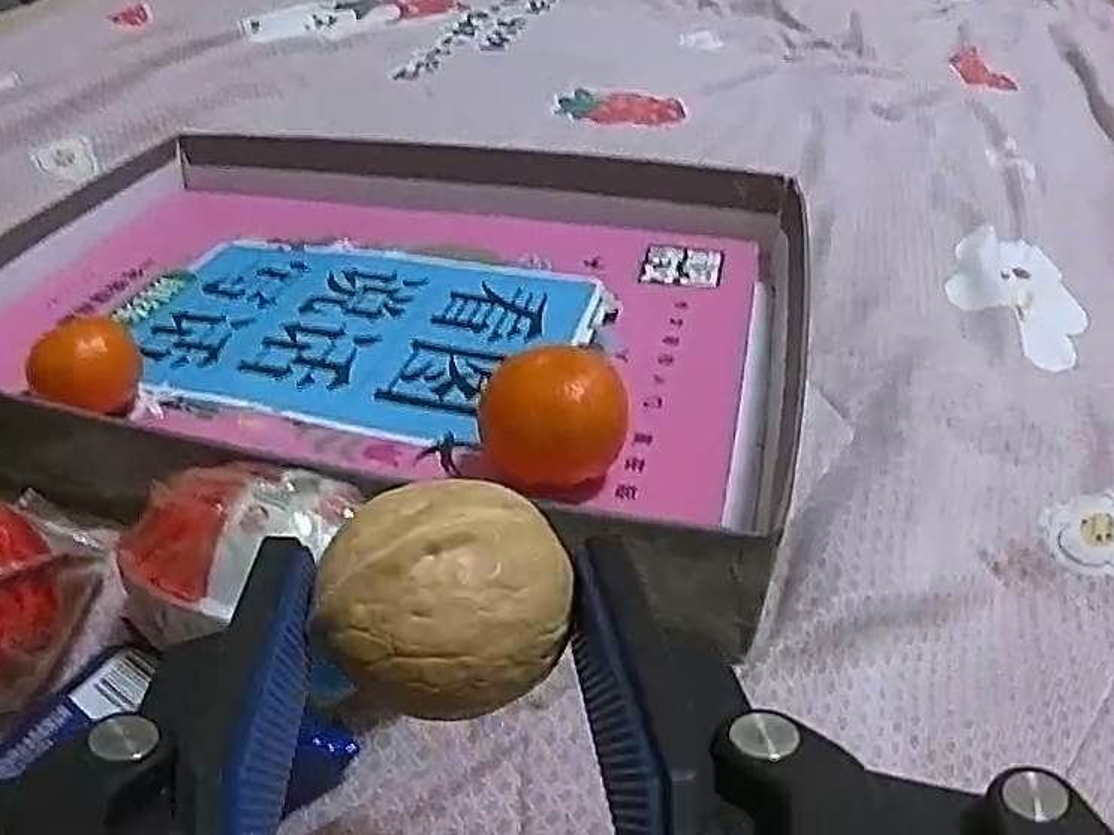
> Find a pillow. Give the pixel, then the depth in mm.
The camera can't see the pillow from here.
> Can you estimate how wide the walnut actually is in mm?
33 mm
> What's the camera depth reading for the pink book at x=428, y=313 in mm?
334 mm
